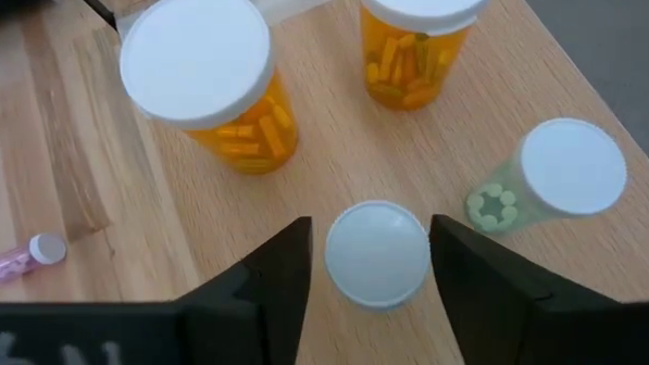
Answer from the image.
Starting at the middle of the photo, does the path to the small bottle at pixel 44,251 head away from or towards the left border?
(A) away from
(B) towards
B
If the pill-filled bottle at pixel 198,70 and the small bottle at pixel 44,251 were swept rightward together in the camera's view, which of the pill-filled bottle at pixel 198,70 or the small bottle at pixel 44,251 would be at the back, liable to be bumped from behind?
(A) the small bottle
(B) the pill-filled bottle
A
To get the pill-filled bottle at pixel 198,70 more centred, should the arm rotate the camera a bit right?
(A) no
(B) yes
A
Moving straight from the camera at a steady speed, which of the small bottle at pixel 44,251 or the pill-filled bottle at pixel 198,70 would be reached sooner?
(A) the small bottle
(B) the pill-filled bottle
B
